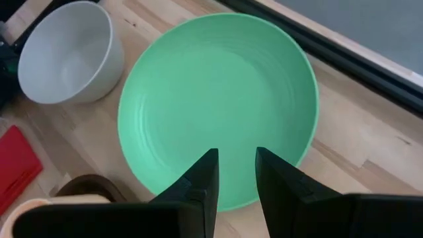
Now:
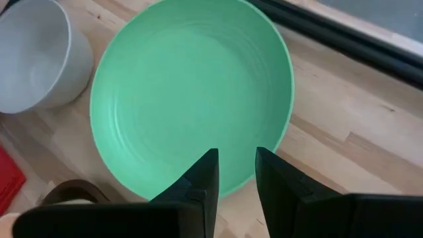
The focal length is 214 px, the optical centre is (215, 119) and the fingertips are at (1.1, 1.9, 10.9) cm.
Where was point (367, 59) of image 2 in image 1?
[386, 92]
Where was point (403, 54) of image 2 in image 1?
[420, 91]
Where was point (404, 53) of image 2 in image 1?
[420, 90]
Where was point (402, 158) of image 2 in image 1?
[414, 189]
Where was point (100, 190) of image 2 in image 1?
[116, 187]
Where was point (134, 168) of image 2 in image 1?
[153, 169]
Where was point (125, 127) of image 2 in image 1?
[149, 129]
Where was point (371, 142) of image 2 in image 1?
[386, 171]
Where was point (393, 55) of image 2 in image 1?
[412, 91]
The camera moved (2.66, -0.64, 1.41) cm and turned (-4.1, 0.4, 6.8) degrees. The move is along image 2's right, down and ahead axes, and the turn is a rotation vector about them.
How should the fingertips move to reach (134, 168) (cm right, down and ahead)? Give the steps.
Same point in image 1: (153, 169)
Lens distortion: small
Without the rotation = (153, 169) rotated by (4.1, -0.4, -6.8) degrees = (158, 160)
Shift in x = 158 - 134 = 24 px
Pixels from centre = 158 - 215 = -57 px
Depth = (focal length * move right - pixels from centre * move ahead) / shift = (214 * 2.66 - (-57) * 1.41) / 24 = (569.24 - (-80.37)) / 24 = 649.61 / 24 = 27.1 cm
Right of the camera = (x - centre x) * depth / focal length = (134 - 215) * 27.1 / 214 = -10.3 cm
Down from the camera = (y - centre y) * depth / focal length = (168 - 119) * 27.1 / 214 = 6.2 cm
Offset = (right, down, depth) - fingertips = (-10.3, 6.2, 27.1) - (1.1, 1.9, 10.9) = (-11.4, 4.3, 16.2) cm
Between the fingers? no
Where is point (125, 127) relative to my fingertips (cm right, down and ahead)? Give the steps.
Same point in image 1: (149, 129)
Lens distortion: small
Without the rotation = (149, 129) rotated by (4.1, -0.4, -6.8) degrees = (148, 122)
Shift in x = 148 - 125 = 23 px
Pixels from centre = 148 - 215 = -67 px
Depth = (focal length * move right - pixels from centre * move ahead) / shift = (214 * 2.66 - (-67) * 1.41) / 23 = (569.24 - (-94.47)) / 23 = 663.71 / 23 = 28.9 cm
Right of the camera = (x - centre x) * depth / focal length = (125 - 215) * 28.9 / 214 = -12.2 cm
Down from the camera = (y - centre y) * depth / focal length = (127 - 119) * 28.9 / 214 = 1.1 cm
Offset = (right, down, depth) - fingertips = (-12.2, 1.1, 28.9) - (1.1, 1.9, 10.9) = (-13.3, -0.8, 18.0) cm
Between the fingers? no
